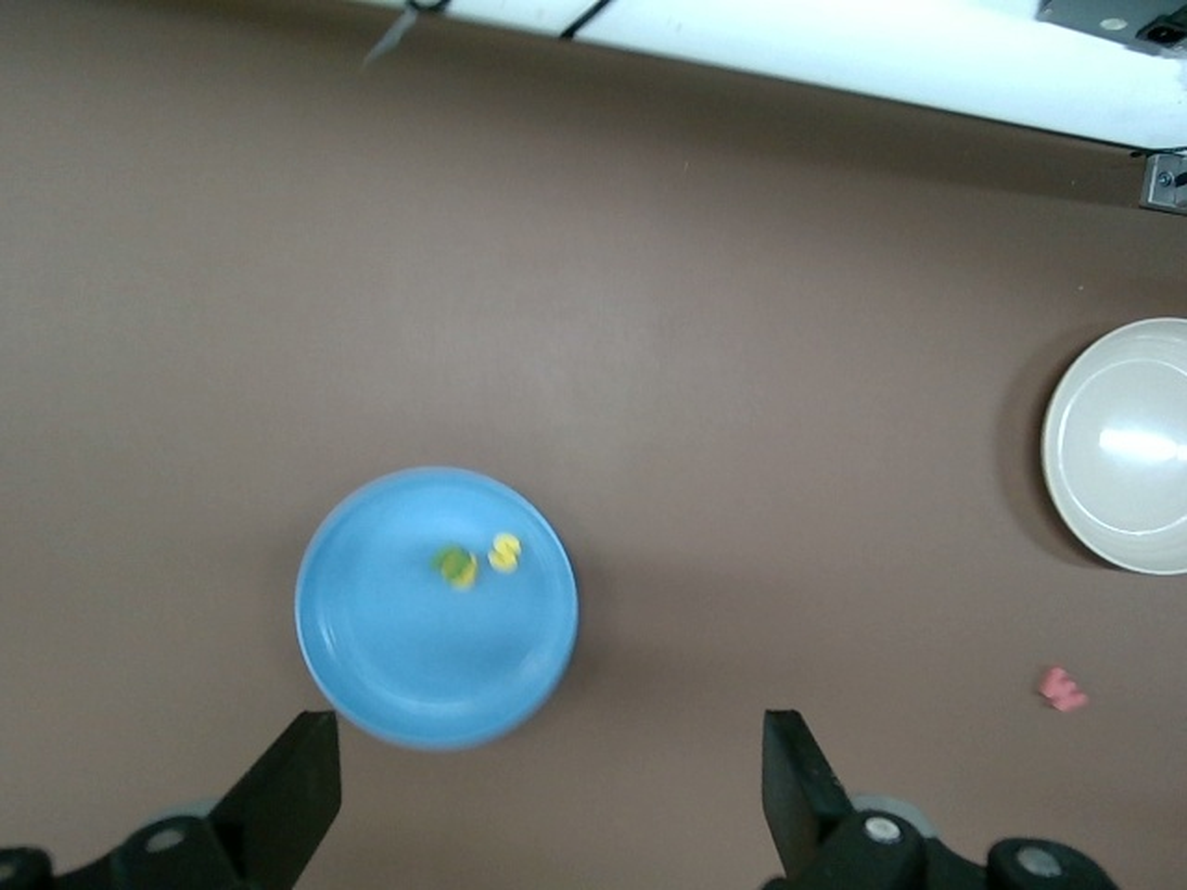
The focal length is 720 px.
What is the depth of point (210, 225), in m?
0.514
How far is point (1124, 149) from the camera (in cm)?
56.6
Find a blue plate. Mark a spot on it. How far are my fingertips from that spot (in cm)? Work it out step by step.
Where the fingertips would meet: at (554, 724), depth ~ 16.4 cm
Blue plate: at (427, 662), depth ~ 52.6 cm
Forward = object depth - fingertip depth = 52.6 - 16.4 = 36.2 cm
Right of the fingertips ~ -11.6 cm
Down from the fingertips ~ 9.2 cm
Distance = sqrt(forward**2 + right**2 + down**2) = sqrt(36.2**2 + (-11.6)**2 + 9.2**2) = 39.1 cm
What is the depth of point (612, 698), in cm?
54.5
